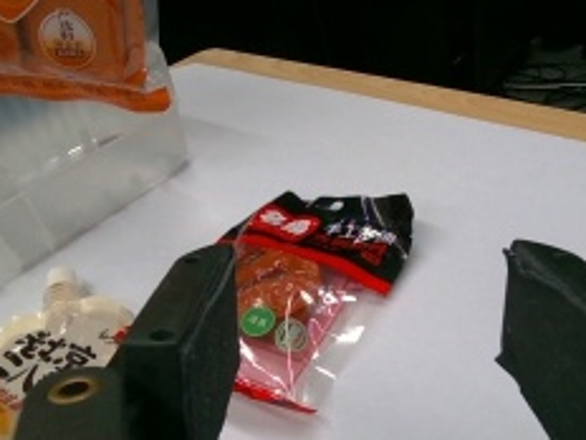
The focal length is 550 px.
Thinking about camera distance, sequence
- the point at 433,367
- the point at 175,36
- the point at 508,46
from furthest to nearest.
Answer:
the point at 508,46, the point at 175,36, the point at 433,367

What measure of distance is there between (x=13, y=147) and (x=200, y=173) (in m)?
0.166

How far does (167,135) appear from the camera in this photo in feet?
1.409

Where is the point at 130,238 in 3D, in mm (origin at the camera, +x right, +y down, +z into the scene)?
(-112, 13, 387)

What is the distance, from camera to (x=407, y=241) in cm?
30.6

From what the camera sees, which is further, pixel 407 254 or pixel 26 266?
pixel 26 266

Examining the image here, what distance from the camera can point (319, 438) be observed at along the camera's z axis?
0.759 ft

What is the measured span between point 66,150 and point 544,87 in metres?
1.778

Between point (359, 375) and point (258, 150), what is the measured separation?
245 millimetres

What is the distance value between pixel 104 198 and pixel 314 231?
169 millimetres

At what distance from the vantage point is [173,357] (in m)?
0.070

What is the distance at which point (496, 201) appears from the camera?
0.337 m

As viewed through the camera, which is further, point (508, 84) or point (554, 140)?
point (508, 84)

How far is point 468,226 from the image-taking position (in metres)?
0.324

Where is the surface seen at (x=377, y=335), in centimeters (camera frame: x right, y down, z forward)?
(4.3, 5.8, 27.1)

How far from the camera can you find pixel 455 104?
47.7 centimetres

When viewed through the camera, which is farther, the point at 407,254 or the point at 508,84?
the point at 508,84

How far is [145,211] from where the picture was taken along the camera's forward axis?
0.414 m

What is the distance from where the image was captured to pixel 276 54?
65.17 inches

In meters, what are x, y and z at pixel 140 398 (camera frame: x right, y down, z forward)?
(-0.020, 0.023, 0.071)

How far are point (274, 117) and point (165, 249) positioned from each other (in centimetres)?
18.5

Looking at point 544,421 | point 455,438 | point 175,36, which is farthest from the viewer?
point 175,36

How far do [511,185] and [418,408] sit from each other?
17.7 cm
